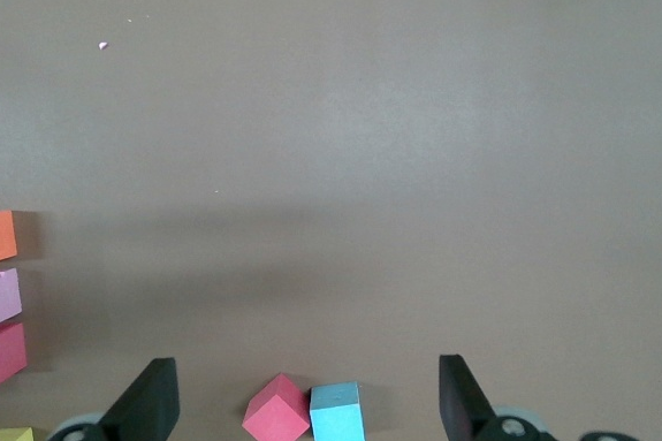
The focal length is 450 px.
| the blue block at (337, 423) from gripper fingertips | 43.9 centimetres. |
